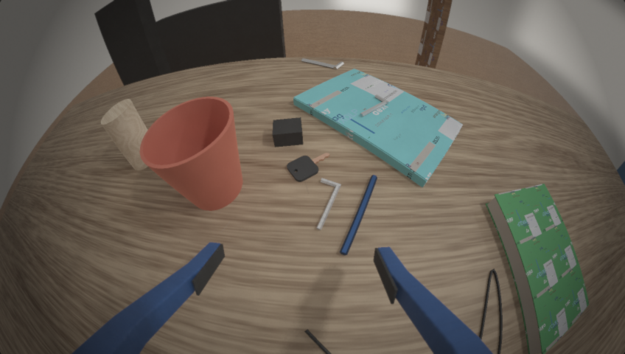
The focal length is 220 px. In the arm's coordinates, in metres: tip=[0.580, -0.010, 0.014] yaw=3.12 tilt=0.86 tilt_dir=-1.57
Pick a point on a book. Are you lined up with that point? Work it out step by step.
Book: at (386, 127)
Going straight down, the gripper lands at: (301, 269)
Gap right in the image ≈ 0.090 m
Gap up in the image ≈ 0.150 m
Image right, in the arm's axes = (cos(yaw), sin(yaw)) = (cos(3.12), sin(3.12)) = (-1.000, 0.022)
Image up, in the arm's axes = (-sin(yaw), cos(yaw)) = (-0.022, -1.000)
Move = gap right × image right + gap up × image up = 0.090 × (-1.000, 0.022) + 0.150 × (-0.022, -1.000) = (-0.093, -0.148) m
Goal = tip + move = (0.580, -0.010) + (-0.093, -0.148) = (0.487, -0.158) m
Distance to move = √((-0.093)² + (-0.148)²) = 0.175 m
Lined up (within 0.02 m)? 0.175 ≥ 0.02, so no
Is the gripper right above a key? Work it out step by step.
Key: at (304, 167)
Going straight down, the gripper lands at: (301, 269)
Gap right in the image ≈ -0.001 m
Gap up in the image ≈ 0.099 m
Image right, in the arm's axes = (cos(yaw), sin(yaw)) = (cos(3.12), sin(3.12)) = (-1.000, 0.022)
Image up, in the arm's axes = (-sin(yaw), cos(yaw)) = (-0.022, -1.000)
Move = gap right × image right + gap up × image up = -0.001 × (-1.000, 0.022) + 0.099 × (-0.022, -1.000) = (-0.001, -0.099) m
Goal = tip + move = (0.580, -0.010) + (-0.001, -0.099) = (0.579, -0.109) m
Distance to move = √((-0.001)² + (-0.099)²) = 0.099 m
Lined up (within 0.02 m)? 0.099 ≥ 0.02, so no
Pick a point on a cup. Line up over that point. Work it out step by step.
Cup: at (189, 136)
Going straight down, the gripper lands at: (301, 269)
Gap right in the image ≈ -0.111 m
Gap up in the image ≈ 0.103 m
Image right, in the arm's axes = (cos(yaw), sin(yaw)) = (cos(3.12), sin(3.12)) = (-1.000, 0.022)
Image up, in the arm's axes = (-sin(yaw), cos(yaw)) = (-0.022, -1.000)
Move = gap right × image right + gap up × image up = -0.111 × (-1.000, 0.022) + 0.103 × (-0.022, -1.000) = (0.109, -0.105) m
Goal = tip + move = (0.580, -0.010) + (0.109, -0.105) = (0.689, -0.115) m
Distance to move = √(0.109² + (-0.105)²) = 0.151 m
Lined up before the move (within 0.02 m)? 0.151 ≥ 0.02, so no
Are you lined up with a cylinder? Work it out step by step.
Cylinder: at (126, 131)
Going straight down, the gripper lands at: (301, 269)
Gap right in the image ≈ -0.199 m
Gap up in the image ≈ 0.107 m
Image right, in the arm's axes = (cos(yaw), sin(yaw)) = (cos(3.12), sin(3.12)) = (-1.000, 0.022)
Image up, in the arm's axes = (-sin(yaw), cos(yaw)) = (-0.022, -1.000)
Move = gap right × image right + gap up × image up = -0.199 × (-1.000, 0.022) + 0.107 × (-0.022, -1.000) = (0.197, -0.111) m
Goal = tip + move = (0.580, -0.010) + (0.197, -0.111) = (0.777, -0.121) m
Distance to move = √(0.197² + (-0.111)²) = 0.226 m
Lined up (within 0.02 m)? 0.226 ≥ 0.02, so no
